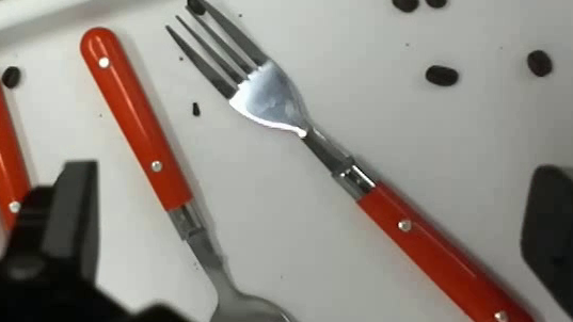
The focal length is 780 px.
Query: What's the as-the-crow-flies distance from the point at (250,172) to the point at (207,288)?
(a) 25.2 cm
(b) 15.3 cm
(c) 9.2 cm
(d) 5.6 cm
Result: d
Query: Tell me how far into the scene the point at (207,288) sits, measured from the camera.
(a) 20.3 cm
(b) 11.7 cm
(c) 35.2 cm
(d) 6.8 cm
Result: c
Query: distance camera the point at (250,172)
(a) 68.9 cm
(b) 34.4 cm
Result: b
